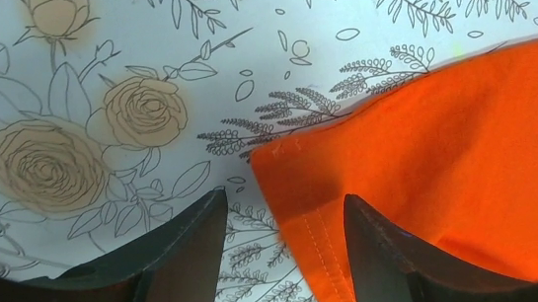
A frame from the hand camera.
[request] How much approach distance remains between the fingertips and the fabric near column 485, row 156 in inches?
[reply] 0.8 in
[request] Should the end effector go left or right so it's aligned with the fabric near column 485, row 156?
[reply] right
